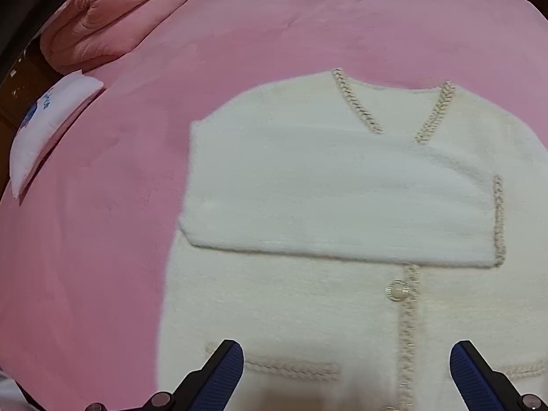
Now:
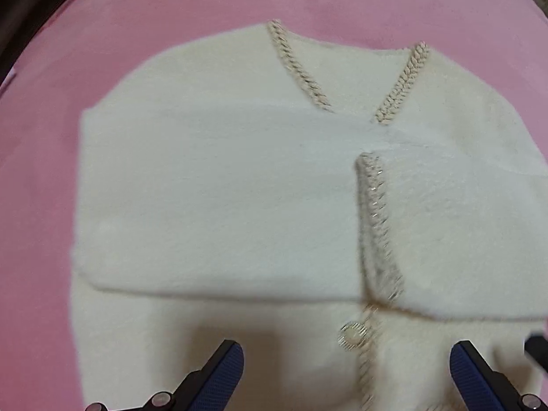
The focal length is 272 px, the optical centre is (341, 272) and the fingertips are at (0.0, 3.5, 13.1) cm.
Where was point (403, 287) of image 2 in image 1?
[439, 257]
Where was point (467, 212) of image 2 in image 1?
[489, 204]
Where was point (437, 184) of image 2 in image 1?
[465, 185]
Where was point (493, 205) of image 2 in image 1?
[511, 200]
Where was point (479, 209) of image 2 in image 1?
[499, 202]
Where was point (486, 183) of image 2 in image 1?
[503, 184]
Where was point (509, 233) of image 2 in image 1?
[527, 223]
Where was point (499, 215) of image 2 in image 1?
[517, 208]
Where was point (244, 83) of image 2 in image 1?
[319, 114]
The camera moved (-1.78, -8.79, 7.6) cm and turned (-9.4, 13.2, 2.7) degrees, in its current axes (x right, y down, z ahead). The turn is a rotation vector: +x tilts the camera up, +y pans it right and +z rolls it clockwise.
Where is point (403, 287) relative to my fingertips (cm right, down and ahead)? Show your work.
Same point in image 1: (439, 257)
Lens distortion: small
With the camera's turn undone = (439, 257) rotated by (9.4, -13.2, -2.7) degrees = (372, 210)
Parallax in y = 210 - 287 = -77 px
Pixels from centre = 210 - 272 = -62 px
Depth = (focal length * move down - pixels from centre * move ahead) / parallax = (272 * (-8.79) - (-62) * 7.6) / (-77) = (-2390.88 - (-471.2)) / (-77) = -1919.68 / (-77) = 24.9 cm
Right of the camera = (x - centre x) * depth / focal length = (403 - 341) * 24.9 / 272 = 5.7 cm
Down from the camera = (y - centre y) * depth / focal length = (287 - 272) * 24.9 / 272 = 1.4 cm
From the fingertips = (right, down, depth) - fingertips = (5.7, 1.4, 24.9) - (0.0, 3.5, 13.1) = (5.7, -2.1, 11.8) cm
Would closing now pinch that exact spot? no
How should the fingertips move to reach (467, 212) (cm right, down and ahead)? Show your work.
Same point in image 1: (489, 204)
Lens distortion: too large to triangulate
Depth ~ 25.5 cm
Right of the camera ~ 13.0 cm
Down from the camera ~ -6.2 cm
From the fingertips = (right, down, depth) - fingertips = (13.0, -6.2, 25.5) - (0.0, 3.5, 13.1) = (13.0, -9.7, 12.4) cm
Would closing now pinch that exact spot? no
